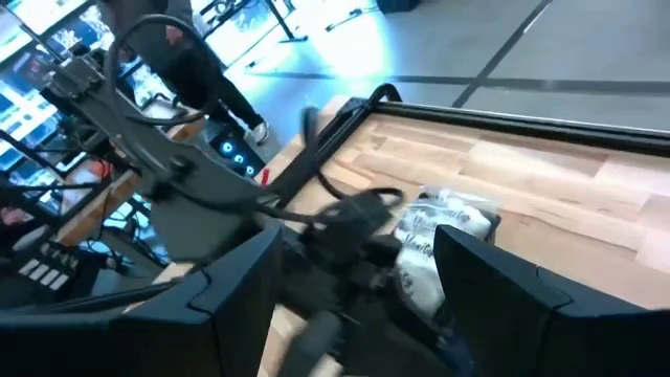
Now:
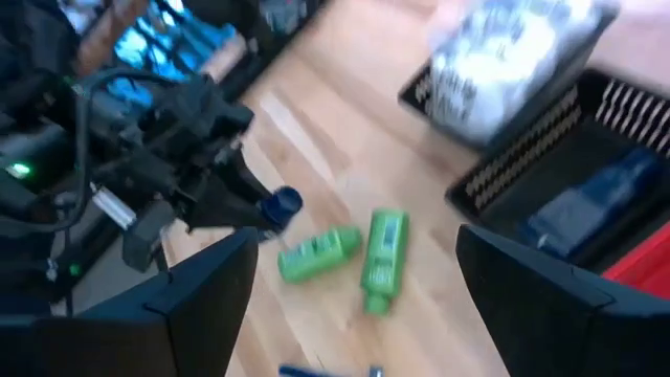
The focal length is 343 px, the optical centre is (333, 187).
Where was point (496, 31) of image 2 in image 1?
[422, 230]
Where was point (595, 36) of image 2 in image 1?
[490, 233]
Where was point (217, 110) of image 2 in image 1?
moved
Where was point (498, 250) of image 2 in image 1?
on the gripper
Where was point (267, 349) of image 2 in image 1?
out of view
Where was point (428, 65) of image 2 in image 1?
hidden
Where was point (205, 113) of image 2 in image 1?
moved
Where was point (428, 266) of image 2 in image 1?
out of view
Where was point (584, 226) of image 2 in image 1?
out of view
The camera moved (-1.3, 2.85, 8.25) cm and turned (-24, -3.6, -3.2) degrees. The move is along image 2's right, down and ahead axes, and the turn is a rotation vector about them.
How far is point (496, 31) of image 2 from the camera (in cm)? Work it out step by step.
Same point in image 1: (422, 230)
Lens distortion: small
With the camera's turn undone = (422, 230) rotated by (24, 3.6, 3.2) degrees = (451, 89)
Shift in y = 89 − 31 = 58 px
Pixels from centre = 89 − 187 = -98 px
Depth = (focal length × move down − pixels from centre × move ahead) ÷ shift = (343 × 2.85 − (-98) × 8.25) ÷ 58 = (977.55 − (-808.5)) ÷ 58 = 1786.05 ÷ 58 = 30.8 cm
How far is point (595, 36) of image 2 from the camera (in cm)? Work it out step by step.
Same point in image 1: (490, 233)
Lens distortion: small
With the camera's turn undone = (490, 233) rotated by (24, 3.6, 3.2) degrees = (523, 96)
Shift in x = 523 − 595 = -72 px
Pixels from centre = 523 − 333 = 190 px
Depth = (focal length × move right − pixels from centre × move ahead) ÷ shift = (343 × (-1.3) − 190 × 8.25) ÷ (-72) = (-445.9 − 1567.5) ÷ (-72) = -2013.4 ÷ (-72) = 28.0 cm
